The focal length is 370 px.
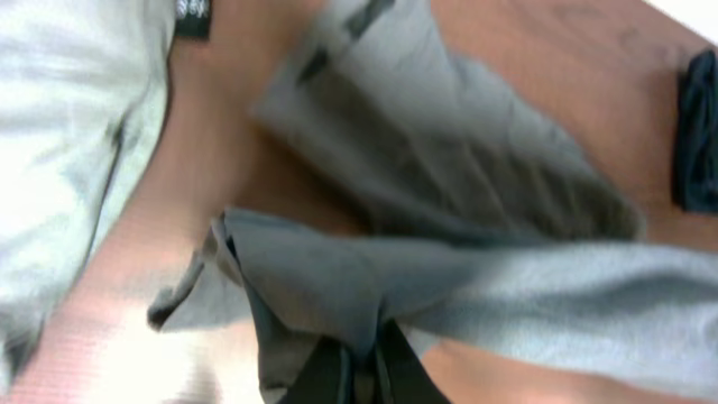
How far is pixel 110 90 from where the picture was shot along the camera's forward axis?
291 mm

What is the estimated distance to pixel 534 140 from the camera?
0.479 metres

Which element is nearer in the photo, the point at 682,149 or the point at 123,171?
the point at 123,171

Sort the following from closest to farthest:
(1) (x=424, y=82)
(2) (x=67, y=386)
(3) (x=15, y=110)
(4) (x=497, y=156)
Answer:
(3) (x=15, y=110) → (2) (x=67, y=386) → (1) (x=424, y=82) → (4) (x=497, y=156)

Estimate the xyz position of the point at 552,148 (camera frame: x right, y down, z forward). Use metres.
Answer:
(0.255, -0.072, 0.487)

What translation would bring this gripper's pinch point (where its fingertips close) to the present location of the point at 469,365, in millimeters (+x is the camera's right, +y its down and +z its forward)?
(126, 157, 329)

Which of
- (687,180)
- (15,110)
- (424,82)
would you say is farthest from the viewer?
(687,180)

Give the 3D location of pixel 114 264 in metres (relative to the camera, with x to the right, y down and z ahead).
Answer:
(-0.213, 0.053, 0.310)

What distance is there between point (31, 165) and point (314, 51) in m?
0.264

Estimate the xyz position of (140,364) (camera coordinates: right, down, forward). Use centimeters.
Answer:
(-19.2, 14.0, 31.2)

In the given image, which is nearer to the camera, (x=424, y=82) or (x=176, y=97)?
(x=176, y=97)

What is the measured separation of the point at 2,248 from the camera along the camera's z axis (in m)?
0.270

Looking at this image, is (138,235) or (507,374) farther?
(507,374)

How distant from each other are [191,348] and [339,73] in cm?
30.6

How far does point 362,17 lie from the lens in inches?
15.85

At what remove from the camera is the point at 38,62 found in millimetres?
273

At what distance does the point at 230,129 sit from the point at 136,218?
11.6 cm

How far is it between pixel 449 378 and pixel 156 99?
0.414 m

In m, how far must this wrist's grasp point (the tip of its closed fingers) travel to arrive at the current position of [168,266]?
0.289

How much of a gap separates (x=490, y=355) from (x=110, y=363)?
39.1 cm

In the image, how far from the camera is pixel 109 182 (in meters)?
0.303

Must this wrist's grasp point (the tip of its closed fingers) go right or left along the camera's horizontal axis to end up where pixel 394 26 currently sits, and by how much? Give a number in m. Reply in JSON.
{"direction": "right", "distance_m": 0.037}

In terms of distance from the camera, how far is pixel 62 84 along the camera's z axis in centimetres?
27.8

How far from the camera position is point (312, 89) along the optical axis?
37.9 cm

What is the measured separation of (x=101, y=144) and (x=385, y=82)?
0.276 m

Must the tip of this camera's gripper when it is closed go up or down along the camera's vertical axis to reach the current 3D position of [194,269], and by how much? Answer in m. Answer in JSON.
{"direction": "down", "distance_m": 0.027}

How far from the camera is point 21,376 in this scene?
0.284 metres
